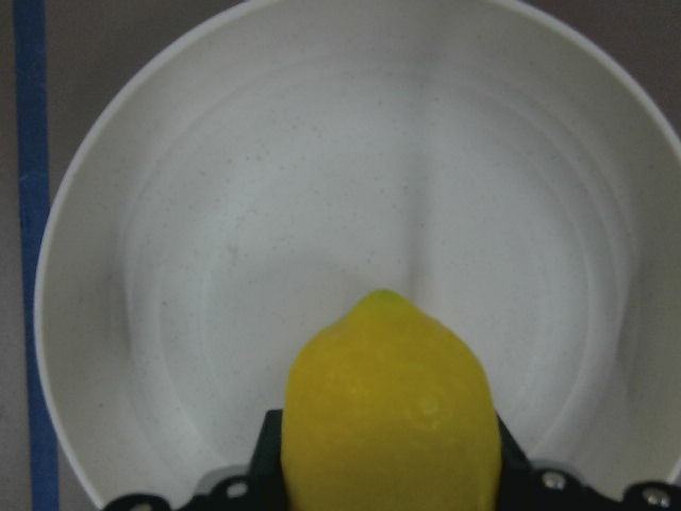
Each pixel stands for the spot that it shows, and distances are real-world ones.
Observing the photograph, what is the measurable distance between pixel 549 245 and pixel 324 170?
7.6 centimetres

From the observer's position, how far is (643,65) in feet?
0.509

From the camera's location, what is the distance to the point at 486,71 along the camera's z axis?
0.470 feet

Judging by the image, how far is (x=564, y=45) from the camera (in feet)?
0.434

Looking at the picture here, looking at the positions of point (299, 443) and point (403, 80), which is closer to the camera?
point (299, 443)

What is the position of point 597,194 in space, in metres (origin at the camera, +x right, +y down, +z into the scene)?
(0.078, -0.019, 0.151)

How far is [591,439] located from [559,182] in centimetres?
8.4

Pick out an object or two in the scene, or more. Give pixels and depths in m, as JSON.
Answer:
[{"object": "plate", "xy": [213, 266], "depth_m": 0.160}, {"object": "lemon", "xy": [387, 394], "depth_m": 0.114}]

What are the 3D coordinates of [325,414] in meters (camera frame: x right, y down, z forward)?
(-0.004, 0.037, 0.117)

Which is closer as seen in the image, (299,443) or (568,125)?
(299,443)

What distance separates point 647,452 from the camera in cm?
15.1

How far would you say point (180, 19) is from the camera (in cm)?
15.4

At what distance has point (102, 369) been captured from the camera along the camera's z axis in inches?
6.00

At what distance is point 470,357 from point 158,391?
0.100 metres

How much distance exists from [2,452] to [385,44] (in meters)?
0.189

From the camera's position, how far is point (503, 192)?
156mm

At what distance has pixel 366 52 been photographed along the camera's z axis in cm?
14.2
